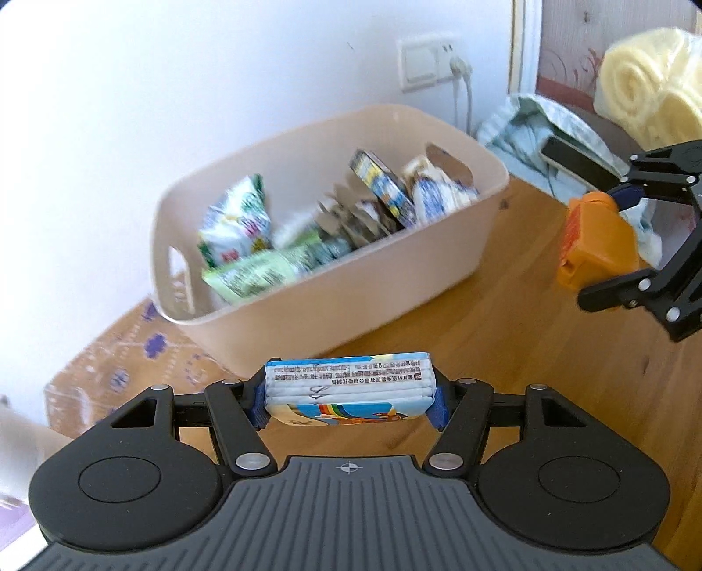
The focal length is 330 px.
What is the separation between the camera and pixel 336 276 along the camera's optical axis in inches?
8.30

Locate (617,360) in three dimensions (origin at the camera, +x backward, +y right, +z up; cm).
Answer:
(-24.8, 26.9, -6.7)

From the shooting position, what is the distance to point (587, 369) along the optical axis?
24.8 cm

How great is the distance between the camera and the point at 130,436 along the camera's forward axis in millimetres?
60

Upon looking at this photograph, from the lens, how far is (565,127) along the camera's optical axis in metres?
0.497

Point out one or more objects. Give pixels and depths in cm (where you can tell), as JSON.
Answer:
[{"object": "bottle", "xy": [596, 245]}, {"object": "dark phone", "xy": [575, 162], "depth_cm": 46.2}, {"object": "plugged cable", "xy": [458, 66]}, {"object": "blue-and-white tissue pack", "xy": [348, 388]}, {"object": "wooden table", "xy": [504, 351], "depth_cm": 27.0}, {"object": "beige basket", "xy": [360, 286], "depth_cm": 23.3}]

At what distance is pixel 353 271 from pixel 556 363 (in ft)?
0.682

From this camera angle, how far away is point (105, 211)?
10.54 inches

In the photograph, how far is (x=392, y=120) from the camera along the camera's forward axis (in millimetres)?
354

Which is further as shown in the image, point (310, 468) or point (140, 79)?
point (140, 79)

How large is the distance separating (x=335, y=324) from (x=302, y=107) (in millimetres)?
314

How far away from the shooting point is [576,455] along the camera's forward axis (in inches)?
2.13

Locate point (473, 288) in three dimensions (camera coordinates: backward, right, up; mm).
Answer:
(-317, 121, 7)

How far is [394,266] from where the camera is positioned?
235mm

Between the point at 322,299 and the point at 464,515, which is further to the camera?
the point at 322,299

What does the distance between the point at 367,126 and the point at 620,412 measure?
1.362 feet

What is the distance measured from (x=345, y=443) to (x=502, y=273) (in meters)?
0.235

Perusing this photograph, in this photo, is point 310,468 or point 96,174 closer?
point 310,468
